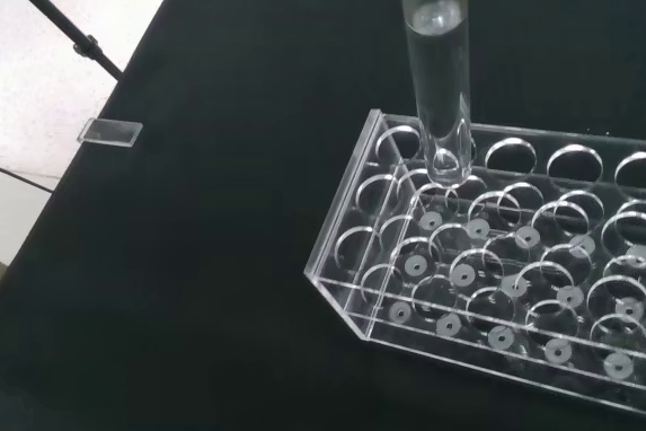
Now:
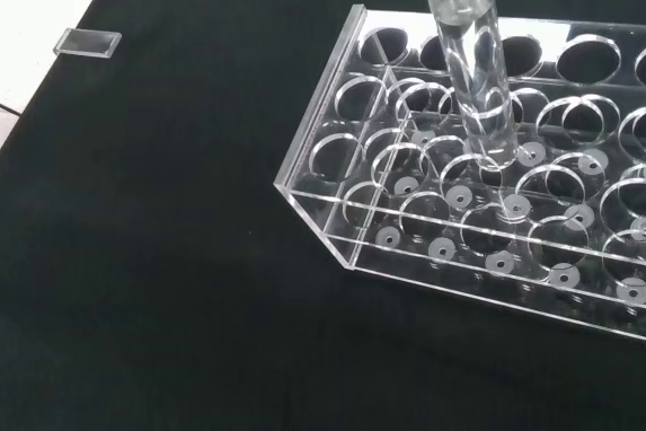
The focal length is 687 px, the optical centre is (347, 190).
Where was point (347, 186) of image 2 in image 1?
[364, 269]
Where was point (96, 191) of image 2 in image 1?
[124, 266]
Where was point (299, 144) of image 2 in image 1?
[325, 237]
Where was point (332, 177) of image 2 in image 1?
[351, 262]
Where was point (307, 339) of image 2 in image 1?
[326, 408]
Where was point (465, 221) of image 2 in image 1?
[468, 300]
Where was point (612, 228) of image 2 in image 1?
[599, 313]
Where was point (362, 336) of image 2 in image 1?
[377, 406]
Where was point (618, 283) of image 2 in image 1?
[606, 359]
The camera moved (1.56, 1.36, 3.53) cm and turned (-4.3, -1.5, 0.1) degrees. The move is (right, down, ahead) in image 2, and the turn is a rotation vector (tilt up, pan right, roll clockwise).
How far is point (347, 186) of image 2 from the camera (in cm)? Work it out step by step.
In image 1: (364, 269)
Lens distortion: small
Corrected for the turn = (364, 269) rotated by (4.3, 1.5, -0.1) degrees = (382, 217)
Disparity in x = 382 - 347 = 35 px
Pixels from centre = 382 - 347 = 35 px
Depth = (focal length · move right - pixels from centre · move ahead) / disparity = (687 · 1.56 - 35 · 3.53) / 35 = (1071.72 - 123.55) / 35 = 948.17 / 35 = 27.1 cm
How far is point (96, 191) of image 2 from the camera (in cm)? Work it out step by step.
In image 1: (124, 266)
Lens distortion: small
Corrected for the turn = (124, 266) rotated by (4.3, 1.5, -0.1) degrees = (145, 214)
Disparity in x = 145 - 96 = 49 px
Pixels from centre = 145 - 347 = -202 px
Depth = (focal length · move right - pixels from centre · move ahead) / disparity = (687 · 1.56 - (-202) · 3.53) / 49 = (1071.72 - (-713.06)) / 49 = 1784.78 / 49 = 36.4 cm
